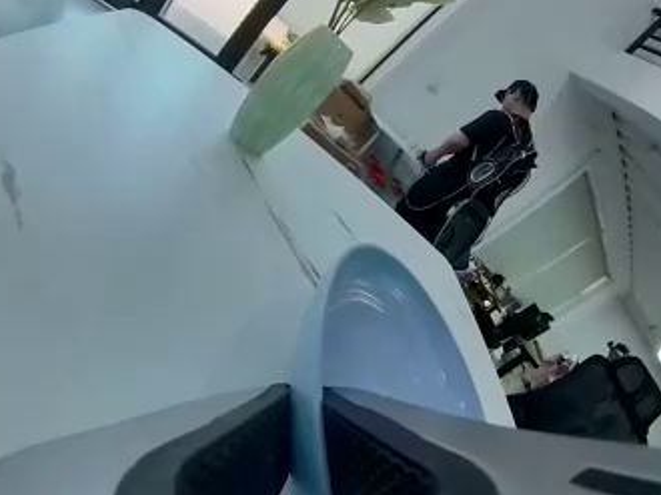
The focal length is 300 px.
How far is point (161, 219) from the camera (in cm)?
16.0
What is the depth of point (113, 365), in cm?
10.1
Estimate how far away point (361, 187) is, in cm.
47.3
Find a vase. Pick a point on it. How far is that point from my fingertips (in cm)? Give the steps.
Where the fingertips would meet: pixel (318, 379), depth ≈ 11.0 cm
Vase: pixel (297, 87), depth ≈ 22.5 cm
Ahead = object depth - fingertip depth = 22.5 - 11.0 = 11.5 cm
Right of the fingertips ≈ -0.8 cm
Down from the fingertips ≈ -17.6 cm
Distance = sqrt(ahead^2 + right^2 + down^2) = sqrt(11.5^2 + (-0.8)^2 + (-17.6)^2) = 21.0 cm
